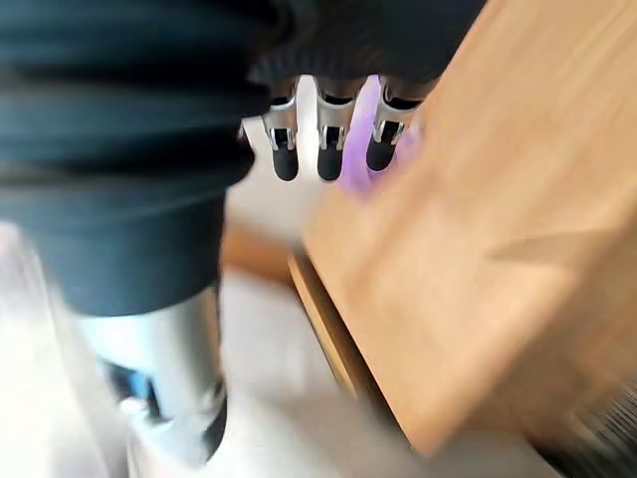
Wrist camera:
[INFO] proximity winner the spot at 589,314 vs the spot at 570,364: The spot at 589,314.
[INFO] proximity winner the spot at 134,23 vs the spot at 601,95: The spot at 134,23.
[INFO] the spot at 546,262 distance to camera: 20 centimetres.
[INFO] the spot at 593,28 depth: 19 centimetres.
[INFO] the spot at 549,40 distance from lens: 21 centimetres.
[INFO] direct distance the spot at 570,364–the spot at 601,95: 20 centimetres.
